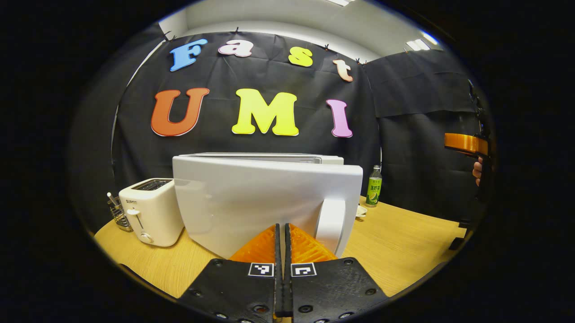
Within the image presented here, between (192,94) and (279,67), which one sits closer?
(192,94)

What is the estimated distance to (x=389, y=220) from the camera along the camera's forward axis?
37.8cm

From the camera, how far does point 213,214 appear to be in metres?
0.186

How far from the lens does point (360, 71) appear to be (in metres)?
0.935

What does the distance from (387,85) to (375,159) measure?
71.6 cm

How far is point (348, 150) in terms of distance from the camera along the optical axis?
0.836 metres

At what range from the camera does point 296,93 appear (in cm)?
74.0

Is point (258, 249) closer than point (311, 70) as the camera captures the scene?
Yes

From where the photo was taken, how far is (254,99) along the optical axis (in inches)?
25.95

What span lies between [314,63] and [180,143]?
3.423ft

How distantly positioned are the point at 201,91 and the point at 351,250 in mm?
925

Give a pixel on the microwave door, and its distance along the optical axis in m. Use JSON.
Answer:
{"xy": [251, 197], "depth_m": 0.159}

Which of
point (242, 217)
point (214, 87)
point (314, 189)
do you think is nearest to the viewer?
point (314, 189)

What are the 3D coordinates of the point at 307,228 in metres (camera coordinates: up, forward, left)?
(-0.084, 0.147, -0.024)

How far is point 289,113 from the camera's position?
724 millimetres

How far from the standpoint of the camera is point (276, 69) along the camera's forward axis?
0.699m

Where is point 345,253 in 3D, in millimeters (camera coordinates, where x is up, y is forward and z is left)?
(-239, 253, -138)

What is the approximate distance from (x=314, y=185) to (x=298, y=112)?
69.2 centimetres
